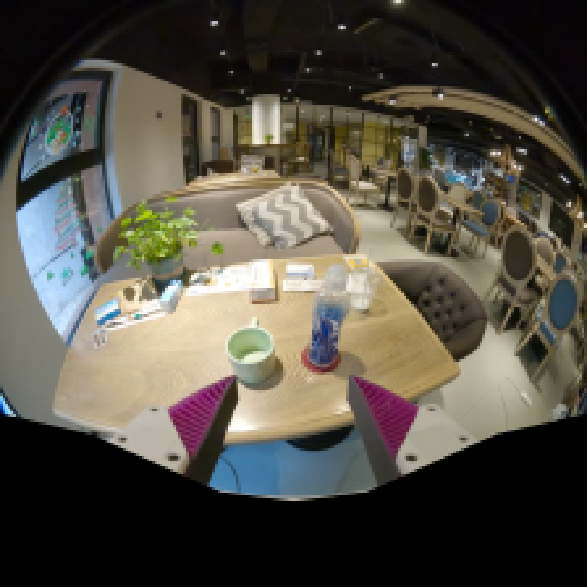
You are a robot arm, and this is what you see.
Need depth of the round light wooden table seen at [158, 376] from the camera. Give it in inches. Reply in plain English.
About 17.5 inches.
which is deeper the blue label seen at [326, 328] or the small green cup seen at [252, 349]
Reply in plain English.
The small green cup is the more distant one.
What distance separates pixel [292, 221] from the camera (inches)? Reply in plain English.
Close to 56.1 inches.
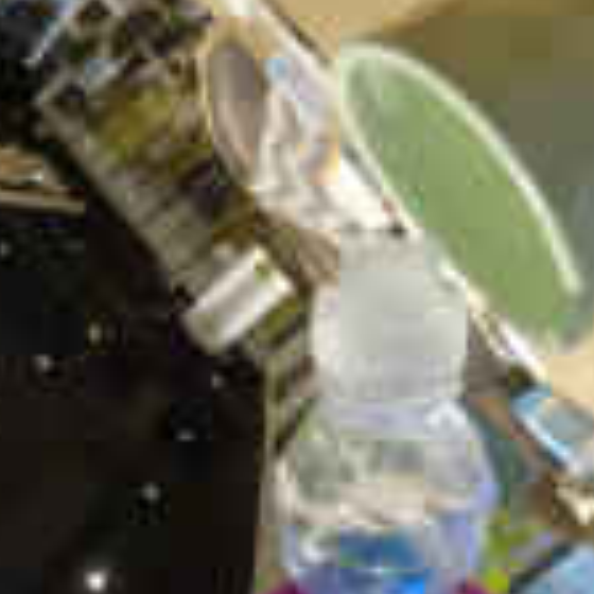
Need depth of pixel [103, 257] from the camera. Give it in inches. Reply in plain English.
About 235.5 inches.
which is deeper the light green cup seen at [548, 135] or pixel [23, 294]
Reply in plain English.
Pixel [23, 294] is the more distant one.
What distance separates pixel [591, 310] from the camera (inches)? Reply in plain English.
Close to 3.4 inches.
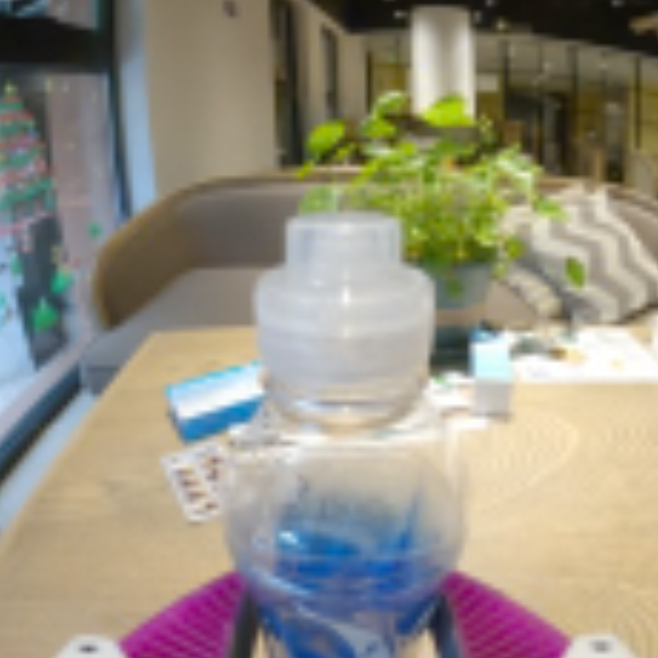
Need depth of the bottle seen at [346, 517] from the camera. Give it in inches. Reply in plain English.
About 3.7 inches.
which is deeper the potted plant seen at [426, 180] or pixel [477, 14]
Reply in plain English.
Pixel [477, 14] is the more distant one.
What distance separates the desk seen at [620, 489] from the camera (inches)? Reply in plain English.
Close to 13.4 inches.
